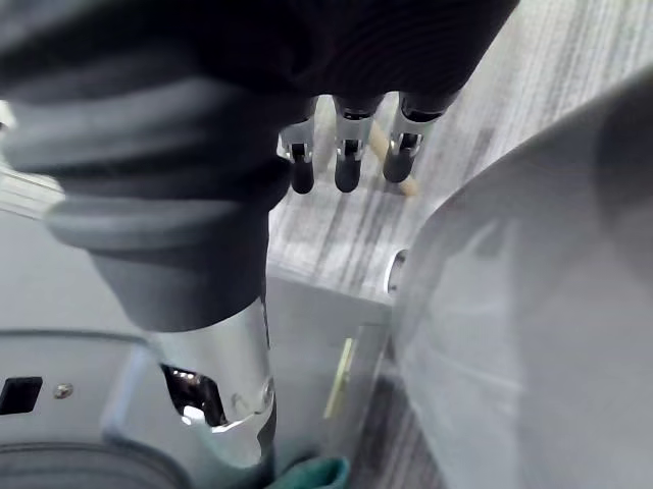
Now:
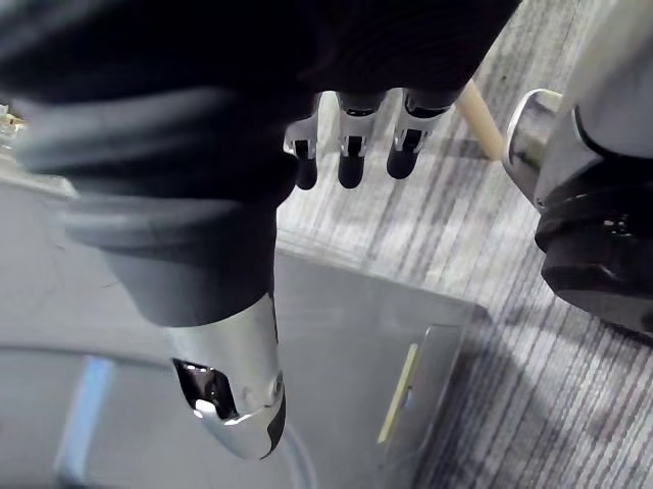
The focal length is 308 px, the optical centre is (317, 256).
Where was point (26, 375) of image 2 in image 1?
[111, 352]
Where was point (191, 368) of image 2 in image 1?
on the gripper
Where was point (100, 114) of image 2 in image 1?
on the gripper
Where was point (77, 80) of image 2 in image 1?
on the gripper
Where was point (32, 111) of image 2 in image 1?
on the gripper
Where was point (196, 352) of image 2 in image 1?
on the gripper
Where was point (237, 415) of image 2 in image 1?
on the gripper
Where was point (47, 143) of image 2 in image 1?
on the gripper
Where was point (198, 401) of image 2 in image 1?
on the gripper
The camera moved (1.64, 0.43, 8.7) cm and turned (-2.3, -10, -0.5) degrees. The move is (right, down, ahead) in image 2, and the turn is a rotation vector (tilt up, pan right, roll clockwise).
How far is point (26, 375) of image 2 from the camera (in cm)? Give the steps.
In image 1: (111, 352)
Lens distortion: small
With the camera's turn undone = (111, 352) rotated by (2.3, 10, 0.5) degrees = (182, 329)
Disparity in x = 182 - 26 = 156 px
Pixels from centre = 182 - 317 = -135 px
Depth = (focal length × move right - pixels from centre × move ahead) / disparity = (308 × 1.64 - (-135) × 8.7) / 156 = (505.12 - (-1174.5)) / 156 = 1679.62 / 156 = 10.8 cm
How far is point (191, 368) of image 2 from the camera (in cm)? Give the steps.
In image 1: it moves with the camera, so can't triangulate
Depth by eye ≈ 6.1 cm
